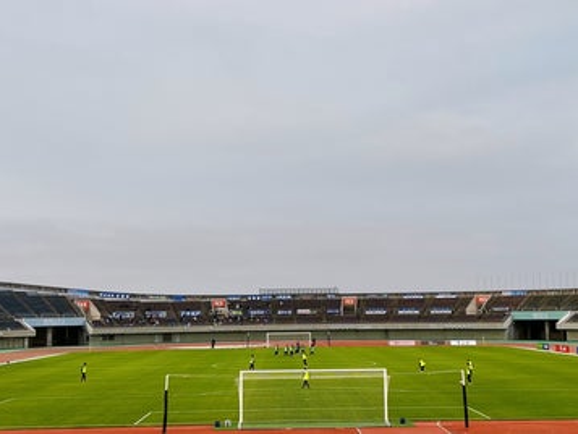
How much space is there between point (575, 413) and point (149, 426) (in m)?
18.0

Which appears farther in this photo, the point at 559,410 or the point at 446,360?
the point at 446,360

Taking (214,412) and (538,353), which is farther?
(538,353)

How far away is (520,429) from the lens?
25.7 m

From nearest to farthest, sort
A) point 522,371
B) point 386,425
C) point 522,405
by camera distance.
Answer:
point 386,425
point 522,405
point 522,371

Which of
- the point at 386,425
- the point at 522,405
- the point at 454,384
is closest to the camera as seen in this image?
the point at 386,425

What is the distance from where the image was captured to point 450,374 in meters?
46.8

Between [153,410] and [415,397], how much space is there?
13262 mm

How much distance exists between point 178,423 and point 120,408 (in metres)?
5.69

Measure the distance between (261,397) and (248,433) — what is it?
8.58m

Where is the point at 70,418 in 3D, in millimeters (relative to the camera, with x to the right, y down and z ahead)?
(-9481, 8763, 29908)

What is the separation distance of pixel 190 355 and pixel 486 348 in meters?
33.9

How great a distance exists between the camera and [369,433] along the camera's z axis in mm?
25402

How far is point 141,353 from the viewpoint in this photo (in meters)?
78.6

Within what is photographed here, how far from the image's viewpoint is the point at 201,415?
30.3 m

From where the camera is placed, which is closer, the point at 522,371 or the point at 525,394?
the point at 525,394

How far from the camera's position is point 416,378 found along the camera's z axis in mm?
44901

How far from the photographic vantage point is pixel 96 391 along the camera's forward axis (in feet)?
132

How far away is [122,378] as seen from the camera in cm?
4811

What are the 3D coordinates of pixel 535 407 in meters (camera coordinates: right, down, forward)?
(11.35, 8.77, 31.20)

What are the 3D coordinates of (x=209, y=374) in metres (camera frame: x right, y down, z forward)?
(-5.68, 11.36, 49.24)

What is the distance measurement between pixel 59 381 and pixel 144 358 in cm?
2339

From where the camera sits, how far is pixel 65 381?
46375 mm
